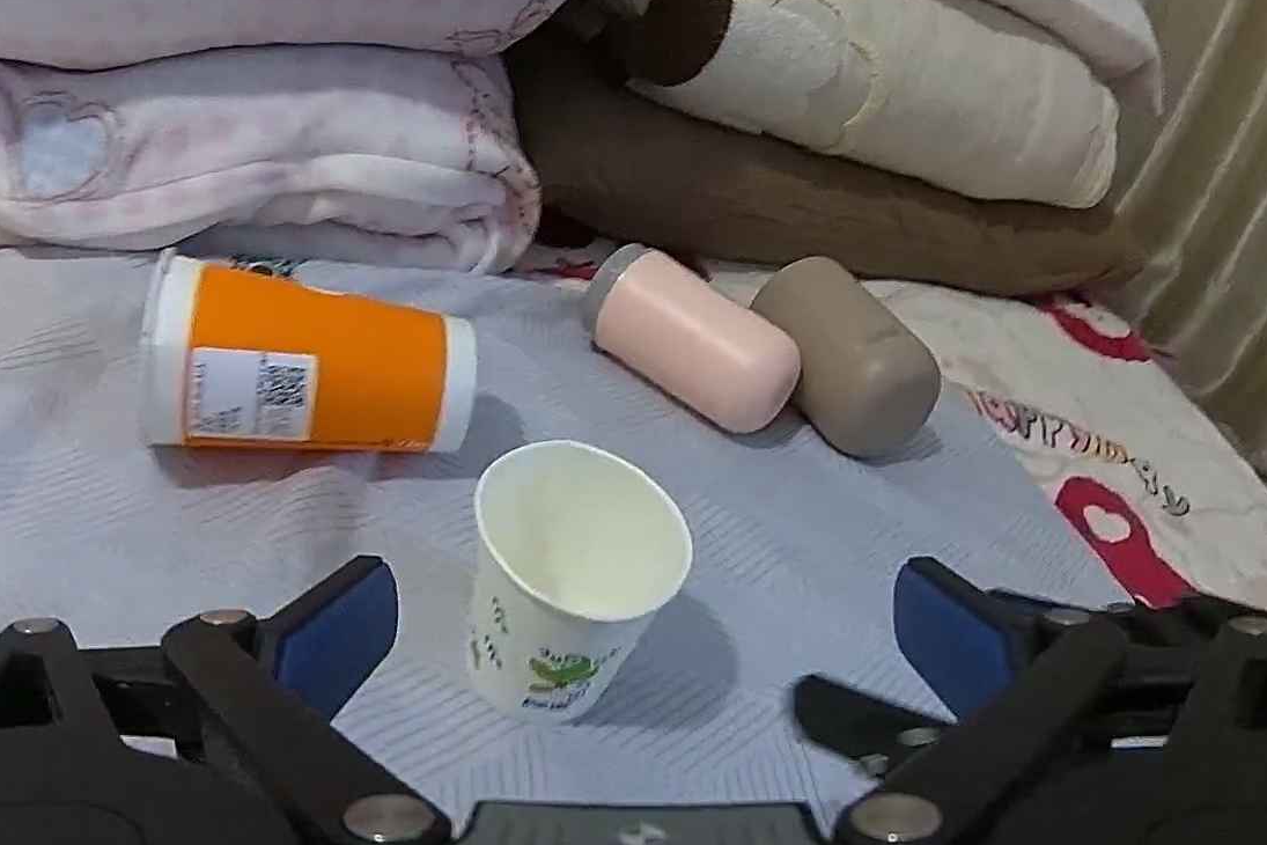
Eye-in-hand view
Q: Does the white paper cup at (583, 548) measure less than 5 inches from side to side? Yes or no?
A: Yes.
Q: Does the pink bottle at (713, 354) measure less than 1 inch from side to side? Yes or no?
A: No.
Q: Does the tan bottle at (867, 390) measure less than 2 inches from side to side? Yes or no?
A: No.
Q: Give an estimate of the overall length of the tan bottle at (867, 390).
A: ~11.6 centimetres.
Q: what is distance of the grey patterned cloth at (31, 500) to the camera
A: ~27.0 centimetres.
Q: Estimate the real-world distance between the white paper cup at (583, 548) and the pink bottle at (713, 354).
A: ~17.7 centimetres.
